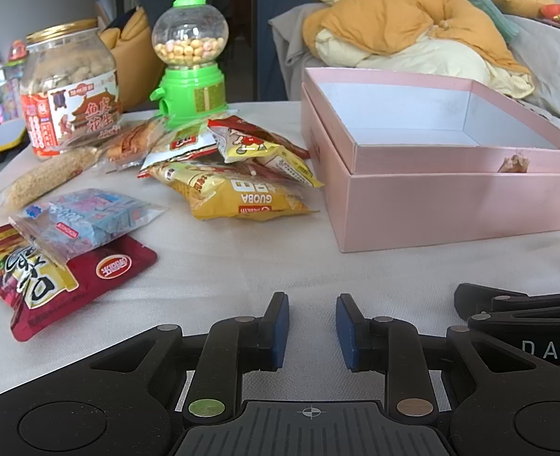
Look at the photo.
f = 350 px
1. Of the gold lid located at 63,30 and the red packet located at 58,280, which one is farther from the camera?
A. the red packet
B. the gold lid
B
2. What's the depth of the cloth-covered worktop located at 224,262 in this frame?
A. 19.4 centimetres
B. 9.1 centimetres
A
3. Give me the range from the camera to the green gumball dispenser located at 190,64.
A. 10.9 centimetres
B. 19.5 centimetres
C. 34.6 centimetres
C
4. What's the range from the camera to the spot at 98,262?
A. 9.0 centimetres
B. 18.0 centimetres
B
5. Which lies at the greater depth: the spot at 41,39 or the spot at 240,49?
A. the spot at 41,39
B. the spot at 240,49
B
